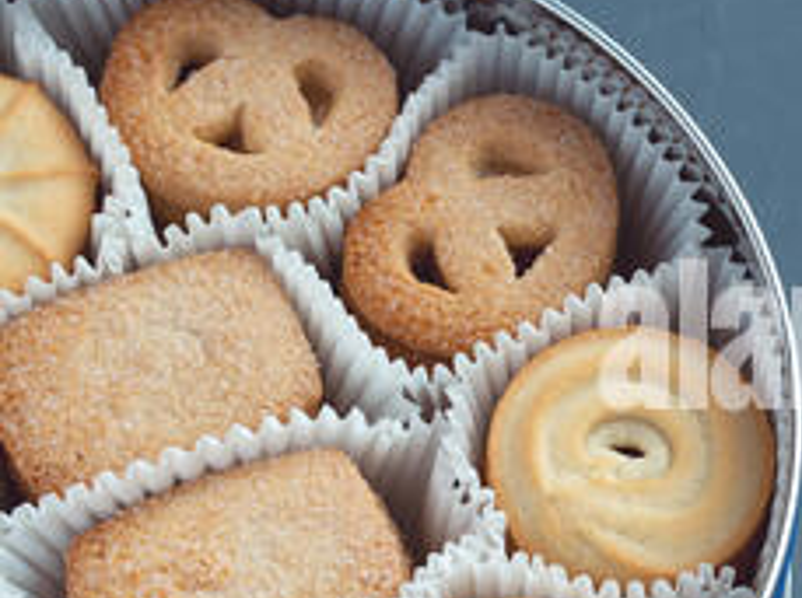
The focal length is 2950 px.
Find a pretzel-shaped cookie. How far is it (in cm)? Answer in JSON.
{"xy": [243, 103], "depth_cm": 50.2}
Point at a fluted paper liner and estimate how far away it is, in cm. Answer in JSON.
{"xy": [474, 578], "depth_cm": 46.2}
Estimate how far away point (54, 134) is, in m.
0.494
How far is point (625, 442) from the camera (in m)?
0.477
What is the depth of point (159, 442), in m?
0.473
